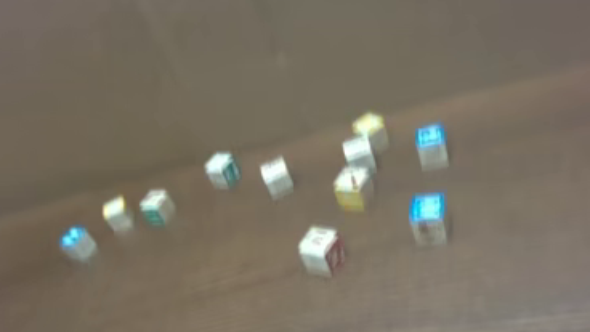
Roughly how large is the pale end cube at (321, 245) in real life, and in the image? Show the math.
Physical size ≈ 4.6 cm
Edge pixels: (321, 226), (321, 275)
Apparent size = 275 - 226 = 49 px
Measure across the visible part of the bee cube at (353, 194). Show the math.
Physical size ≈ 4.7 cm
Edge pixels: (353, 167), (353, 210)
Apparent size = 210 - 167 = 43 px
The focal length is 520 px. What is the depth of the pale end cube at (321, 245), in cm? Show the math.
Distance = focal length × physical size / apparent size = 520 × 4.6 / 49 = 48.8 cm
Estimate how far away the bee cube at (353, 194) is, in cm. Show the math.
Distance = focal length × physical size / apparent size = 520 × 4.7 / 43 = 56.8 cm
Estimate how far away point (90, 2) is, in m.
0.660
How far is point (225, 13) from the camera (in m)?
0.644
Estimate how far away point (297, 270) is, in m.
0.526
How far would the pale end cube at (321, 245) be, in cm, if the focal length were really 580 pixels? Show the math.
Distance = focal length × physical size / apparent size = 580 × 4.6 / 49 = 54.4 cm
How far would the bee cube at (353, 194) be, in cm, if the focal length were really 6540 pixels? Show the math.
Distance = focal length × physical size / apparent size = 6540 × 4.7 / 43 = 714.8 cm
